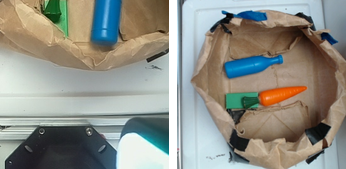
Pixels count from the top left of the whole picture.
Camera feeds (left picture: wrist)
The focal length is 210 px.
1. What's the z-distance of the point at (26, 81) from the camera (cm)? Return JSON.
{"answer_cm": 26.8}
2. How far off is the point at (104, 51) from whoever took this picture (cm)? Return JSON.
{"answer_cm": 27.8}
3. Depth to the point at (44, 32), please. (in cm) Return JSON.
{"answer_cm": 16.1}
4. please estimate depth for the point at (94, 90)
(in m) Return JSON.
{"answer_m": 0.285}
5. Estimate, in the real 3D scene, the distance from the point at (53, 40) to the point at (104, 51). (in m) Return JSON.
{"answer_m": 0.127}
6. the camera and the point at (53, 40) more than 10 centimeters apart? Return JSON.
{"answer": true}
